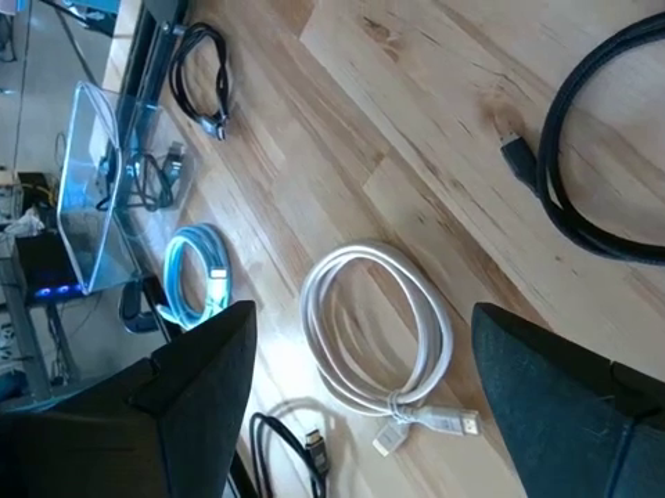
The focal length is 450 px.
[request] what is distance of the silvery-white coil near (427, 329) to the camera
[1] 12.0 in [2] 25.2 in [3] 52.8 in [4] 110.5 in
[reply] 1
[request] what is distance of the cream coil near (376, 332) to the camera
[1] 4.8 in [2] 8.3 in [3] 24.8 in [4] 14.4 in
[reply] 4
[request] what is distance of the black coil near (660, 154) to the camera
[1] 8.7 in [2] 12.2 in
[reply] 1
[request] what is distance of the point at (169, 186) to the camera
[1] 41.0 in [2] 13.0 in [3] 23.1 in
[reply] 3
